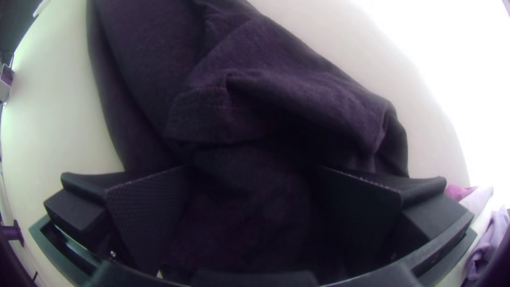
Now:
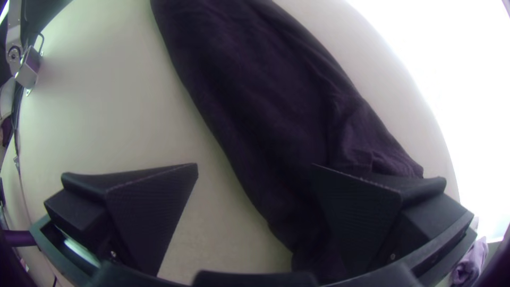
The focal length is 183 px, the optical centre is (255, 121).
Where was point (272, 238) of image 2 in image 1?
hidden
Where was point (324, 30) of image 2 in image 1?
out of view
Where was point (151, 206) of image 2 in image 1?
on the gripper
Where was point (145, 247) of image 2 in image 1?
on the gripper
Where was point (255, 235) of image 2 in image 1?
hidden
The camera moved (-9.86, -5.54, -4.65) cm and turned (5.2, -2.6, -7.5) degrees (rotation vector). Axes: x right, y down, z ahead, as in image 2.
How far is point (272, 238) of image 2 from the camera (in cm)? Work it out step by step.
Match in image 1: hidden, so can't triangulate
Depth ≈ 14.3 cm
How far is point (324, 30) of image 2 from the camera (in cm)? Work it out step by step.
Match in image 1: out of view, so can't triangulate
Depth ≈ 23.1 cm
